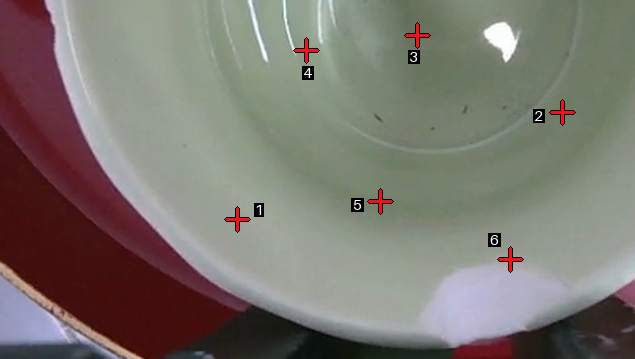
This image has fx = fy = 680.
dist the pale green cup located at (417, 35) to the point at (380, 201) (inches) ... 2.0
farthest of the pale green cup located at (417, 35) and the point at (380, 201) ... pale green cup located at (417, 35)
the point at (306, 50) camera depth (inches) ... 5.8
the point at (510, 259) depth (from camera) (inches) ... 3.6
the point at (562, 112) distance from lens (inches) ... 5.2
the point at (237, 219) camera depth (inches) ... 3.9
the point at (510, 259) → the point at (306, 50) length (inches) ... 2.9
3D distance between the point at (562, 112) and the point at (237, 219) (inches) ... 2.8
